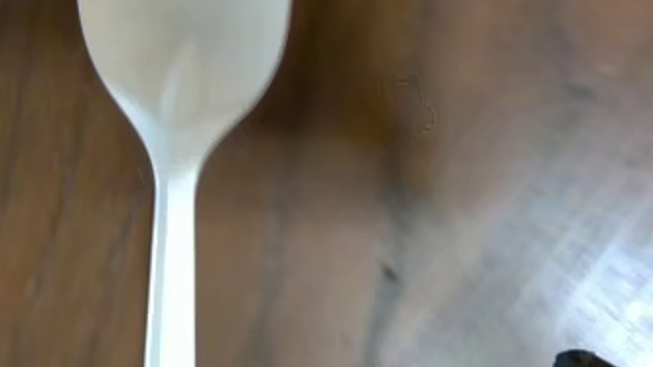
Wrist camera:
[INFO] depth of pixel [547, 123]: 123 millimetres
[INFO] depth of pixel [158, 107]: 115 millimetres
[INFO] depth of pixel [178, 308]: 135 millimetres
[INFO] depth of pixel [239, 271]: 133 millimetres
[INFO] depth of pixel [221, 330]: 138 millimetres
[INFO] depth of pixel [440, 291]: 134 millimetres
[INFO] pixel [401, 287] camera distance: 134 millimetres
[INFO] true distance pixel [239, 271] to pixel [547, 123]: 66 millimetres
